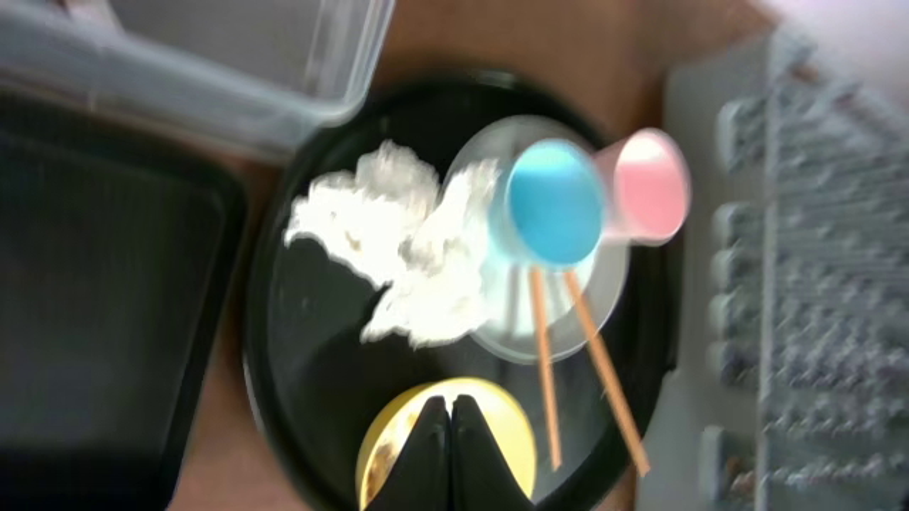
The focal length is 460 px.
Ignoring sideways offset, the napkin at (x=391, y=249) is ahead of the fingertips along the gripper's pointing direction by 19.8 cm.
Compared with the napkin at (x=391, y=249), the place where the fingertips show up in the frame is lower.
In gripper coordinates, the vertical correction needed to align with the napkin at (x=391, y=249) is 5.4 cm down.
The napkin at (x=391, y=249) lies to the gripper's left.
